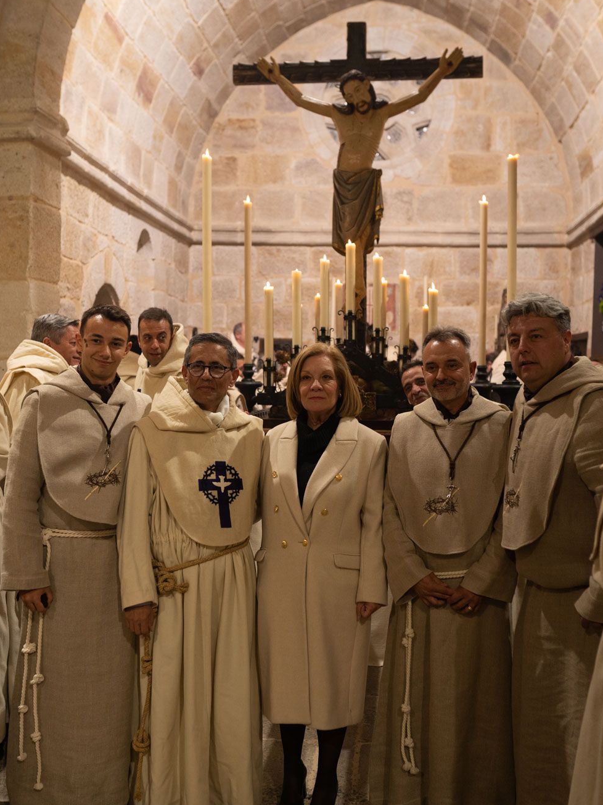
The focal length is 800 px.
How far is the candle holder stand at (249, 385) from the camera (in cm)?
371.3
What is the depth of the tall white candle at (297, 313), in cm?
374.8
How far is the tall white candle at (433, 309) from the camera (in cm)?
393.0
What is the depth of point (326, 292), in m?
4.16
